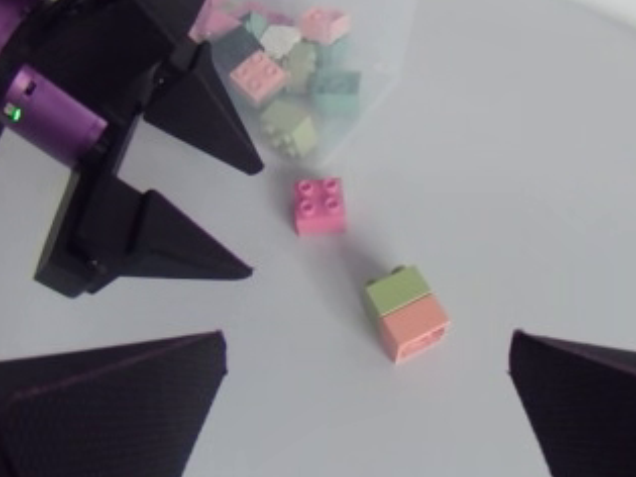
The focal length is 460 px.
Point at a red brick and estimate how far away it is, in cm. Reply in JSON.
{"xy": [318, 205], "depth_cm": 28.9}
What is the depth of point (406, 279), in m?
0.248
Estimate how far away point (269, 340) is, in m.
0.259
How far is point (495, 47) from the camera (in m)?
0.423
